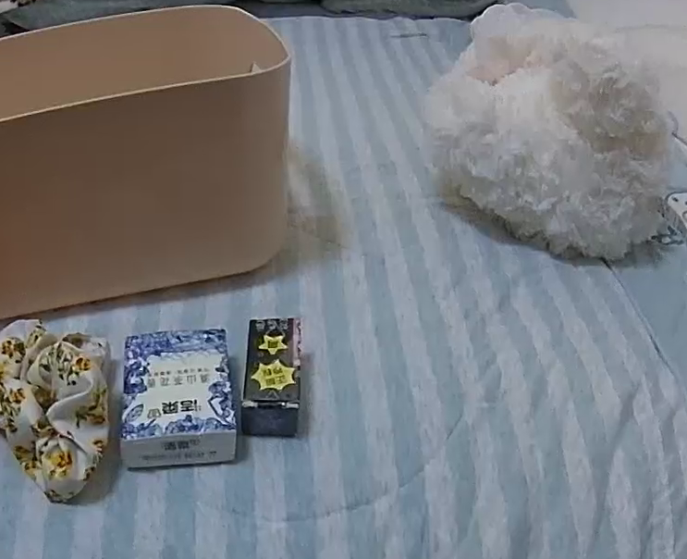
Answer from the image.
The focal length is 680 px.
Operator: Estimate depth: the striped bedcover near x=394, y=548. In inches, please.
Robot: 10.0
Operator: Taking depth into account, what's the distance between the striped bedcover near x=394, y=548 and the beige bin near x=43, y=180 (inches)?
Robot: 8.6
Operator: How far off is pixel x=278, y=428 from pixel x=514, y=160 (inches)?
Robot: 8.4
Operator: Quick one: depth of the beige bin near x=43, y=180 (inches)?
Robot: 11.5
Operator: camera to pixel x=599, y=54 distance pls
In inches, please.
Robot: 14.1
